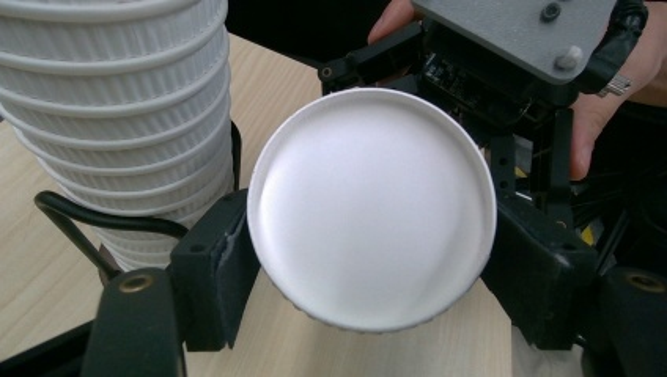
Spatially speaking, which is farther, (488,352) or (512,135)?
(488,352)

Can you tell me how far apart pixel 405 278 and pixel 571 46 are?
0.340ft

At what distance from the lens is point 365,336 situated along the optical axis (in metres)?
0.272

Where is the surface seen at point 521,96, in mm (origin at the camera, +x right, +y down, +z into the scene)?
(81, -40, 147)

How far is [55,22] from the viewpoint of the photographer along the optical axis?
8.0 centimetres

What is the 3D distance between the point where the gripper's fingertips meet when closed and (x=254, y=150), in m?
0.259

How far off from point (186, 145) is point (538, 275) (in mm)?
121

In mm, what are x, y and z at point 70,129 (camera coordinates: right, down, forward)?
(-81, -18, 104)

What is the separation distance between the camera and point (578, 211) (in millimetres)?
1238

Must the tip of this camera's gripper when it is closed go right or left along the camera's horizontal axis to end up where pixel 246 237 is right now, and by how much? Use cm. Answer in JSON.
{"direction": "left", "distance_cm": 3.2}

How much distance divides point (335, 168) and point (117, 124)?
0.240 feet

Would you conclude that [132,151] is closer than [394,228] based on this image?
No

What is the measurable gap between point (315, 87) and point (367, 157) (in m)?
0.371

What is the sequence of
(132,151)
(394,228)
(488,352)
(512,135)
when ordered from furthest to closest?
(488,352), (512,135), (132,151), (394,228)

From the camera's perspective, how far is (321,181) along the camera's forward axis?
0.083 m

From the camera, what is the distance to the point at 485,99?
15.5 cm

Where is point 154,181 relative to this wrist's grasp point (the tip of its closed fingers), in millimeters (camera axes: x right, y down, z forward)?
(-80, -10, 20)

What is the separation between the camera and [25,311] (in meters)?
0.225

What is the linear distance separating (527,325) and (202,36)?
0.118 m

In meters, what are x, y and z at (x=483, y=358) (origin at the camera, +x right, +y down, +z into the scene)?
(0.126, 0.143, 0.284)

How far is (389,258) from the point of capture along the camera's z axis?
8.0 cm

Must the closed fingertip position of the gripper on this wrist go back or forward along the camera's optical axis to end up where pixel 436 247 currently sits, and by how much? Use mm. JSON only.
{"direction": "back", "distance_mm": 34}

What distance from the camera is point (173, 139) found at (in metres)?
0.123

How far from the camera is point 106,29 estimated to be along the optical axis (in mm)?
84

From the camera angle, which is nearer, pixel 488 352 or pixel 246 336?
pixel 246 336

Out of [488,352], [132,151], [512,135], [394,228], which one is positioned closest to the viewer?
[394,228]
